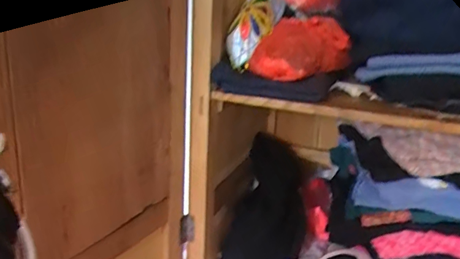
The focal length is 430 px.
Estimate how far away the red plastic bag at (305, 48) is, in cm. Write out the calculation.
Endpoints: (252, 54), (351, 46)
Real size ≈ 18.9 cm
Size in pixels = √((351 − 252)² + (54 − 46)²) = 99 px
Depth = focal length × real size ÷ size in pixels = 430 × 18.9 ÷ 99 = 82.1 cm
